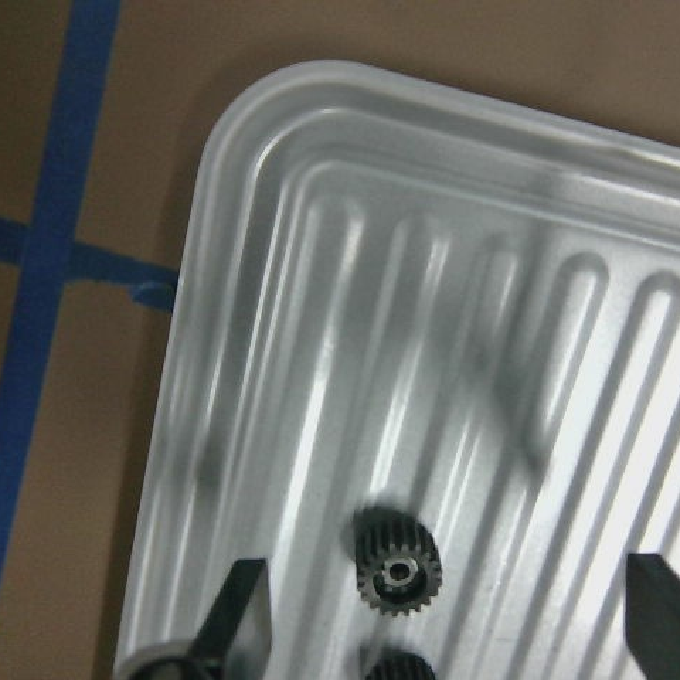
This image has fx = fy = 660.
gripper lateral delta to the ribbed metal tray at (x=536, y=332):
2cm to the right
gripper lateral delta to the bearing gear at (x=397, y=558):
1cm to the left
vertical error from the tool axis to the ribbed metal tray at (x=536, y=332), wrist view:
6cm up
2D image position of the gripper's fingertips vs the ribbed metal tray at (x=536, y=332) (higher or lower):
lower
